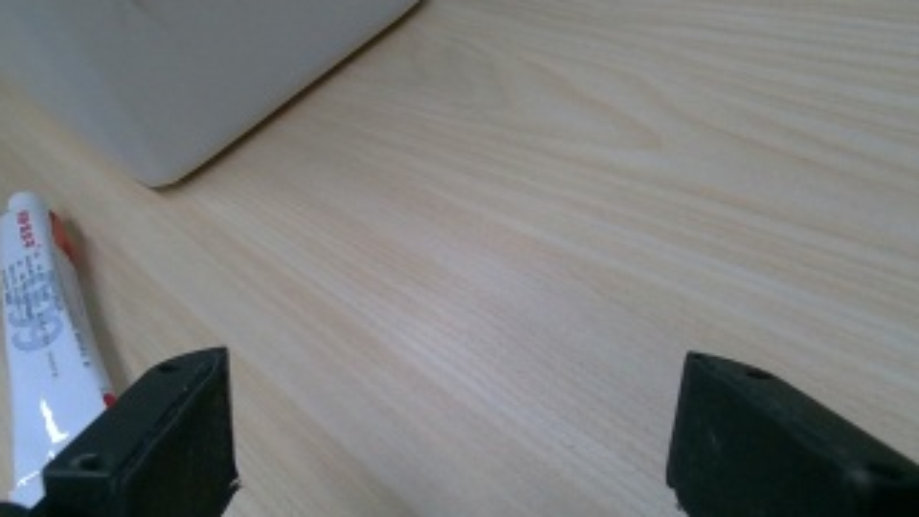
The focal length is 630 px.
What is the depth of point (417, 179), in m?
0.208
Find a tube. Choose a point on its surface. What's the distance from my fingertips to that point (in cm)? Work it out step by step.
Where the fingertips would meet: at (439, 375), depth ~ 11.2 cm
Tube: at (61, 394), depth ~ 17.5 cm
Forward = object depth - fingertip depth = 17.5 - 11.2 = 6.3 cm
Right of the fingertips ~ -10.1 cm
Down from the fingertips ~ 0.9 cm
Total distance = sqrt(forward**2 + right**2 + down**2) = sqrt(6.3**2 + (-10.1)**2 + 0.9**2) = 11.9 cm
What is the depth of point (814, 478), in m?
0.069
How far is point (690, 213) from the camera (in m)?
0.171
